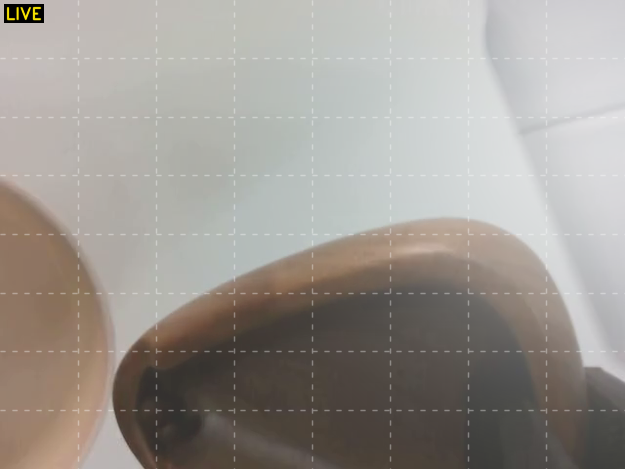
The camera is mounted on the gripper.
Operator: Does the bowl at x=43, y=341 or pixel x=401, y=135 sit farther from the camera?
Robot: Pixel x=401, y=135
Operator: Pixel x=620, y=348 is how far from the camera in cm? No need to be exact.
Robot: 62 cm
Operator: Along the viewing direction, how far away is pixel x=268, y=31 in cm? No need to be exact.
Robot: 42 cm
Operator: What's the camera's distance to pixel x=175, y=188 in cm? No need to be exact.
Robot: 38 cm
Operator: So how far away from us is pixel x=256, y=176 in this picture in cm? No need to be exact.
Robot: 41 cm
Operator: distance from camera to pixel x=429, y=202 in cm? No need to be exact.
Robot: 49 cm
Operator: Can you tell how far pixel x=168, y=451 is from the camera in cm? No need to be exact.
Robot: 13 cm
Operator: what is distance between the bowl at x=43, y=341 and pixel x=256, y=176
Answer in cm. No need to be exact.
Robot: 17 cm
